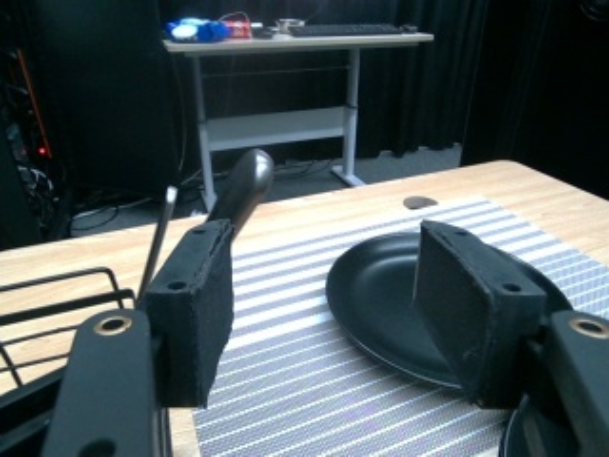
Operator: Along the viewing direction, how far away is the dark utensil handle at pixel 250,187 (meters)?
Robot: 0.10 m.
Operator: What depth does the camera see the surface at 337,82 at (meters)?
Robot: 2.03 m.
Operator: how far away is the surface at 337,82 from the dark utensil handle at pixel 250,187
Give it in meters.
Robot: 2.06 m.
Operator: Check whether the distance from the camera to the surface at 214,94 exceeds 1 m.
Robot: Yes.
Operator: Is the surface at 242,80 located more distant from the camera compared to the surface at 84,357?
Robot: Yes.
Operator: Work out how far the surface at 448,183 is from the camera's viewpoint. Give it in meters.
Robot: 0.64 m.
